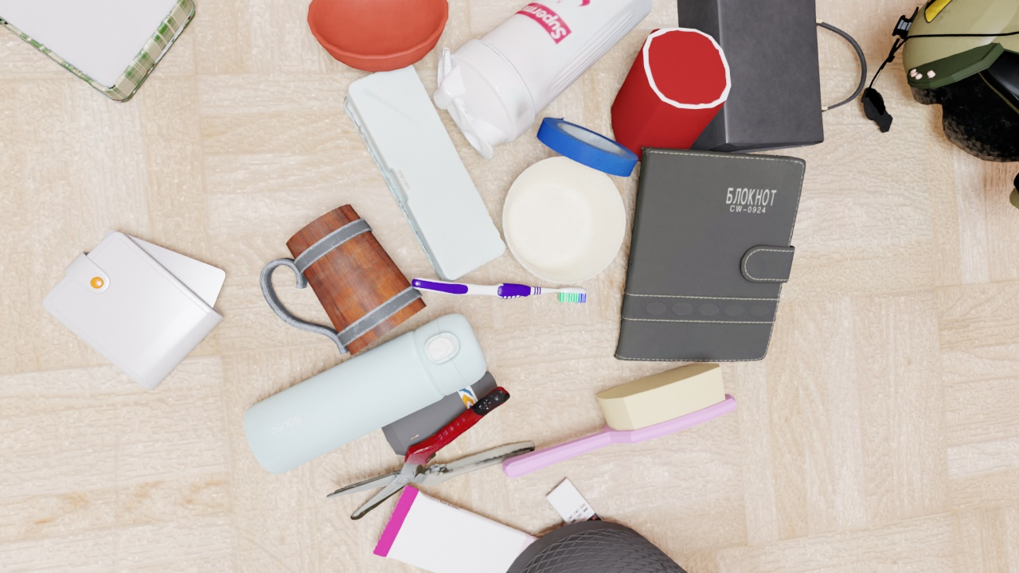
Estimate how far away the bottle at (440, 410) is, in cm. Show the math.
Opposite edges: (388, 443), (497, 384)
True size parallel to the image plane ≈ 11.3 cm
Size in pixels = √((497 - 388)² + (443 - 384)²) = 124 px
Focal length ≈ 730 px
Depth = focal length · true size / size in pixels = 730 · 11.3 / 124 = 66.5 cm
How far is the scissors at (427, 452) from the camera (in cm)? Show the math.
Opposite edges: (328, 497), (534, 445)
True size parallel to the image plane ≈ 19.3 cm
Size in pixels = √((534 - 328)² + (497 - 445)²) = 212 px
Depth = focal length · true size / size in pixels = 730 · 19.3 / 212 = 66.5 cm
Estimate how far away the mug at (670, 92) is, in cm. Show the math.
Opposite edges: (673, 27), (673, 148)
True size parallel to the image plane ≈ 11.3 cm
Size in pixels = 148 - 27 = 121 px
Depth = focal length · true size / size in pixels = 730 · 11.3 / 121 = 68.2 cm
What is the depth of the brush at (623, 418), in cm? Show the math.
Opposite edges: (501, 466), (734, 397)
True size parallel to the image plane ≈ 22.8 cm
Size in pixels = √((734 - 501)² + (466 - 397)²) = 243 px
Depth = focal length · true size / size in pixels = 730 · 22.8 / 243 = 68.5 cm
